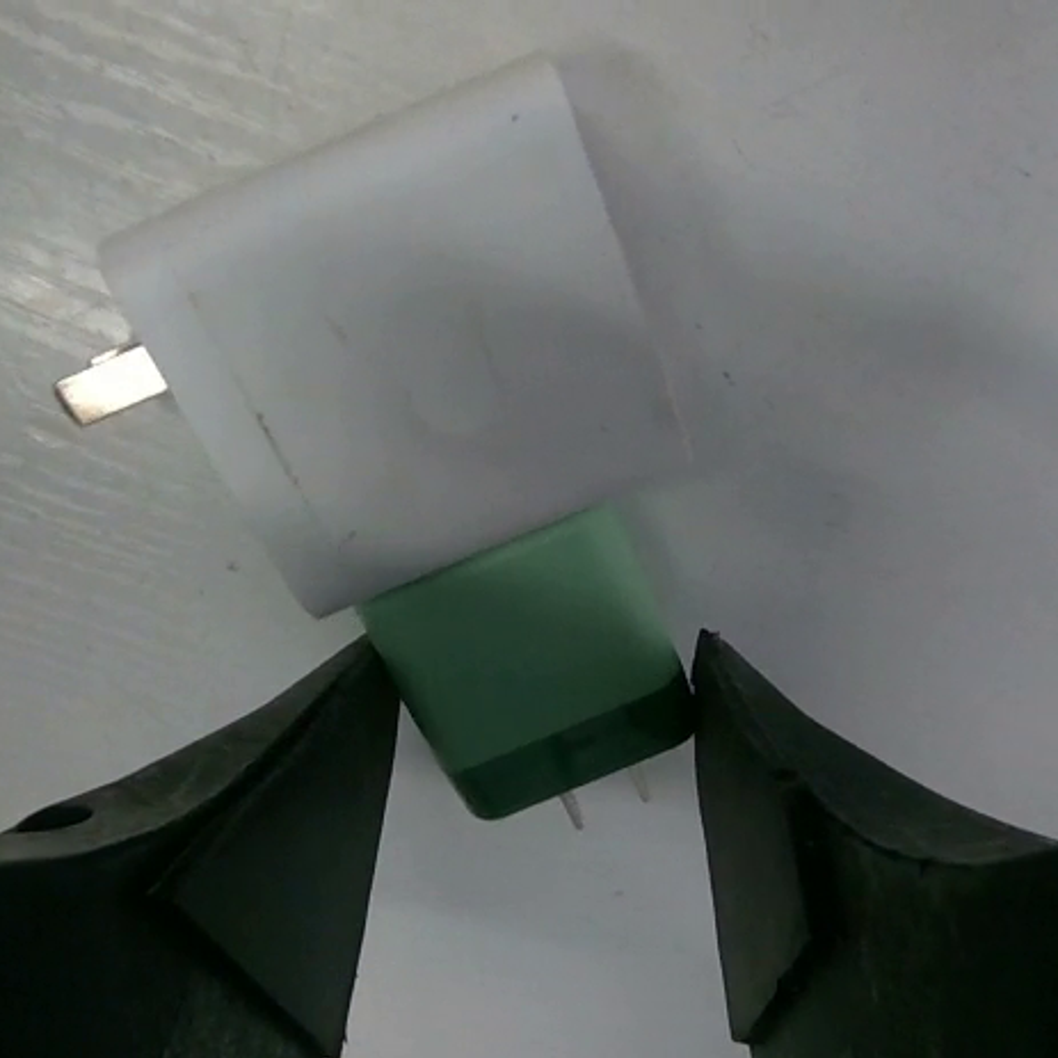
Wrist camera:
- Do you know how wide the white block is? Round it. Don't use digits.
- five centimetres
